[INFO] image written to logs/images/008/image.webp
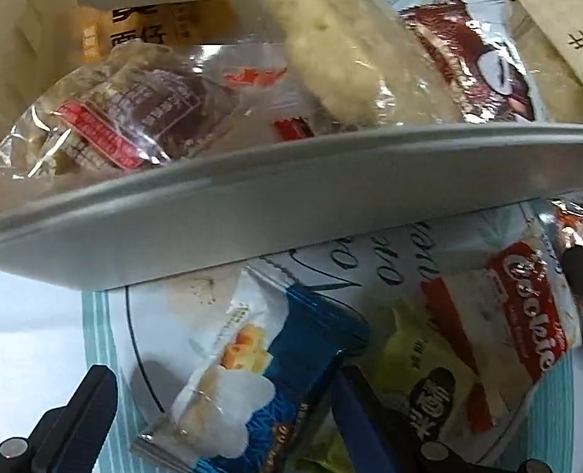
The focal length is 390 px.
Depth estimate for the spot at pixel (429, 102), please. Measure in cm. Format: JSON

{"answer_cm": 11.3}

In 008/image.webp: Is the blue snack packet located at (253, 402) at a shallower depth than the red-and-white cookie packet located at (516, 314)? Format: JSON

{"answer": true}

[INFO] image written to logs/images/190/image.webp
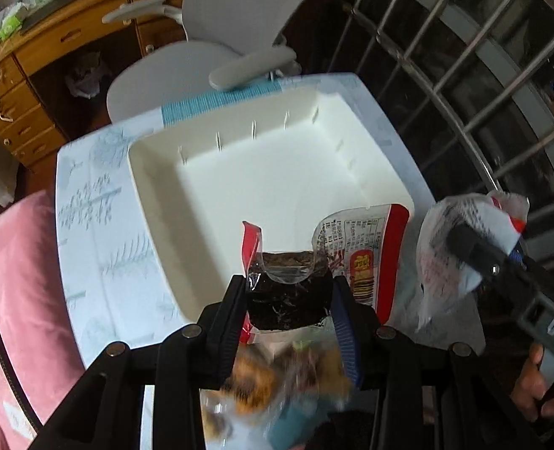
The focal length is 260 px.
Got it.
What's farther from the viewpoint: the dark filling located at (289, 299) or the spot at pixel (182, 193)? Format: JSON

{"answer": "spot at pixel (182, 193)"}

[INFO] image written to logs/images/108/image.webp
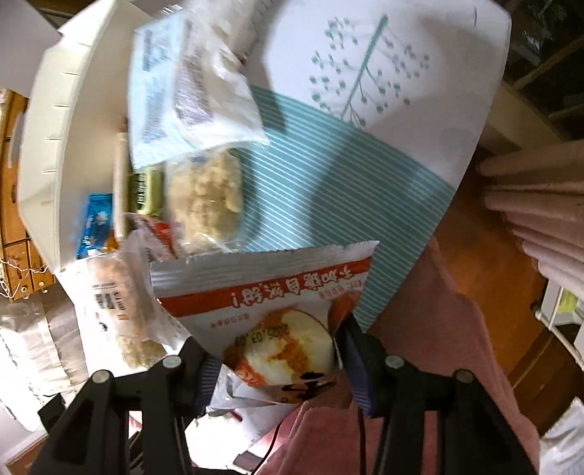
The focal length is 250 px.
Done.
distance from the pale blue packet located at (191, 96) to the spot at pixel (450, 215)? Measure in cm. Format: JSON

{"answer_cm": 77.4}

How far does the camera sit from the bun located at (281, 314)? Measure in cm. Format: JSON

{"answer_cm": 8.6}

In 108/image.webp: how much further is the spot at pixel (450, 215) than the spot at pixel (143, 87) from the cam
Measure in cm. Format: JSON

{"answer_cm": 51.9}

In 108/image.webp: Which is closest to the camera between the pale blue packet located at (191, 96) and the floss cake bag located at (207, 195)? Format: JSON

{"answer": "pale blue packet"}

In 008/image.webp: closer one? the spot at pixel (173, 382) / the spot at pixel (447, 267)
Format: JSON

{"answer": "spot at pixel (173, 382)"}

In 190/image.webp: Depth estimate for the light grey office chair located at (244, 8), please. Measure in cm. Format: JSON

{"answer_cm": 52.2}

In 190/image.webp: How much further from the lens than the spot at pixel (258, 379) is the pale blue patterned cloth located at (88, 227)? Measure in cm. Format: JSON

{"answer_cm": 7.8}

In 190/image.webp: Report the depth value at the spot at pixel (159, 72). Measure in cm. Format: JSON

{"answer_cm": 66.9}

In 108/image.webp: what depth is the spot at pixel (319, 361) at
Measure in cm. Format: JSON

{"answer_cm": 8.9}

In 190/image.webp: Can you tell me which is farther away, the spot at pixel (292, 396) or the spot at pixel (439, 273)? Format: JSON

{"answer": "spot at pixel (292, 396)"}

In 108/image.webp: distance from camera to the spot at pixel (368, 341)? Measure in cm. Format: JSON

{"answer_cm": 8.9}

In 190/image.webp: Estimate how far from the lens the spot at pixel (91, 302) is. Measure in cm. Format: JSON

{"answer_cm": 30.0}

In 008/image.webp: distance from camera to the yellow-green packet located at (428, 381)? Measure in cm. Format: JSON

{"answer_cm": 12.7}

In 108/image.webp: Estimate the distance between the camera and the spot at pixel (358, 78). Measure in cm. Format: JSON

{"answer_cm": 15.5}

